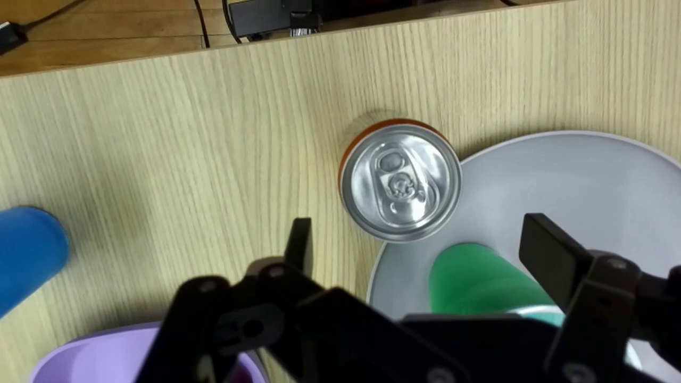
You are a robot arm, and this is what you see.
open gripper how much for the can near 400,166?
2.1 inches.
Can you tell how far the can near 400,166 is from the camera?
6.7 inches.
